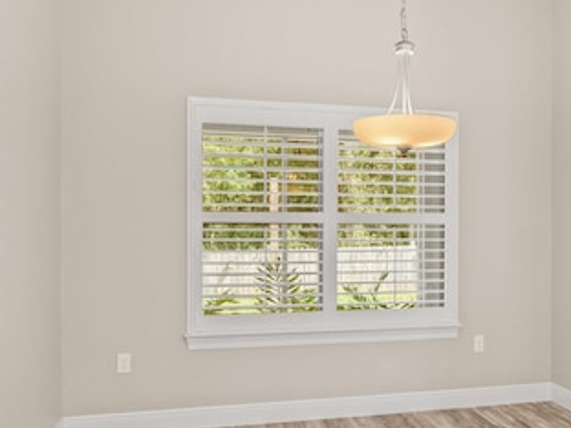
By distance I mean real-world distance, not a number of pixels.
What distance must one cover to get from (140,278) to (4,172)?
1164 millimetres

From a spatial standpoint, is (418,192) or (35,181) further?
(418,192)

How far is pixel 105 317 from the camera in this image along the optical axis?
3659 mm

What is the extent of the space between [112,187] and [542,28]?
3.12m

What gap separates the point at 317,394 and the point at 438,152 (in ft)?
5.88

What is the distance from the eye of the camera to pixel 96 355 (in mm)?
3654

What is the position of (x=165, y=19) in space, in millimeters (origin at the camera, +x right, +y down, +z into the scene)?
(-702, -1175, 3747)

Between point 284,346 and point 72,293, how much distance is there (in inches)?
50.8

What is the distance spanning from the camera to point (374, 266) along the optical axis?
12.6ft

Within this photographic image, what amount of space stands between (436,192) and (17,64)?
2.51m

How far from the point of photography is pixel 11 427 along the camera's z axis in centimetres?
276

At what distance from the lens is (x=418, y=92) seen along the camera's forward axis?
156 inches

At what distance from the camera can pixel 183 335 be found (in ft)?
12.1

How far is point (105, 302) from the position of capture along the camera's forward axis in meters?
3.66

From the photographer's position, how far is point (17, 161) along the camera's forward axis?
9.48 ft

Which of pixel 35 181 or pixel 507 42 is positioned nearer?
pixel 35 181

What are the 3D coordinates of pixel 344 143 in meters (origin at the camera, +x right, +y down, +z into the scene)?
(0.40, -0.45, 3.83)

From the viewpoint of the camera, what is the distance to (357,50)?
3.89 metres

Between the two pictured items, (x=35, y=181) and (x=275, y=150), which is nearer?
(x=35, y=181)

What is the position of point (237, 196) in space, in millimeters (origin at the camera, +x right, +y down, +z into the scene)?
(-281, -103, 3705)

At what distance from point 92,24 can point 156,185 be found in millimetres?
1007
